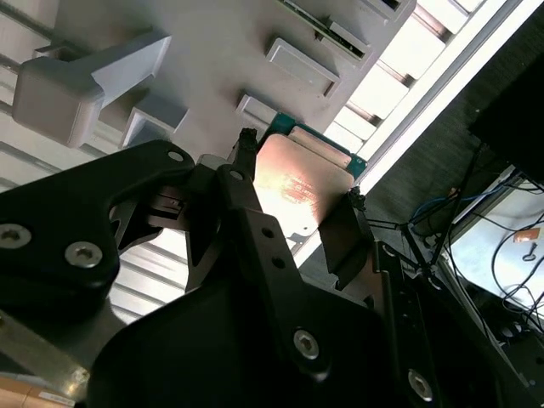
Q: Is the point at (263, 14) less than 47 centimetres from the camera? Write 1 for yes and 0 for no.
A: 1
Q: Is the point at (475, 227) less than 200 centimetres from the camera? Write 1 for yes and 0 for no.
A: 1
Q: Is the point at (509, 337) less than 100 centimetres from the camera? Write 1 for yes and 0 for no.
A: 0
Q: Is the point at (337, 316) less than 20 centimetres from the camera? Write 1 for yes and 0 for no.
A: 1
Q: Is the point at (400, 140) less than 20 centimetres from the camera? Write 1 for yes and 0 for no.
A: 0
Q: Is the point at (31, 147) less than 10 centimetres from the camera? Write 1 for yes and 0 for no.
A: 0
